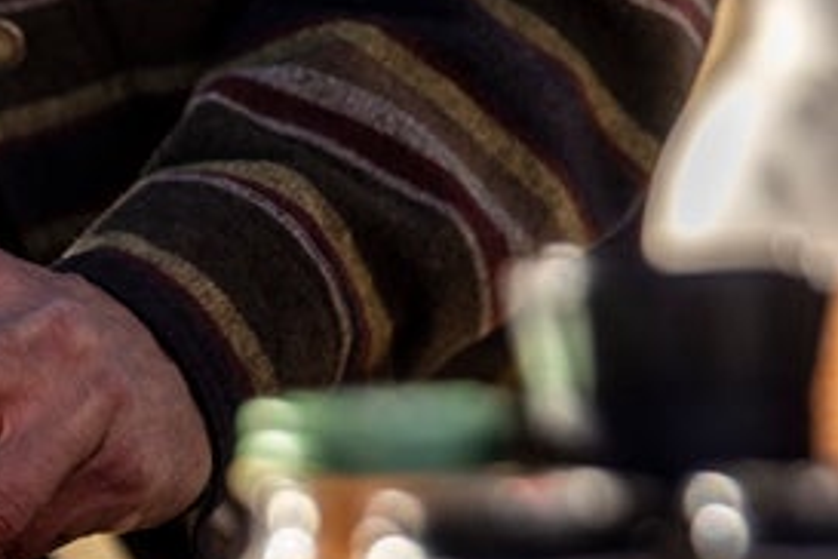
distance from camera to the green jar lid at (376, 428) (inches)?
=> 48.3 in
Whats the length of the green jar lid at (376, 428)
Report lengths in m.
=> 0.064 m
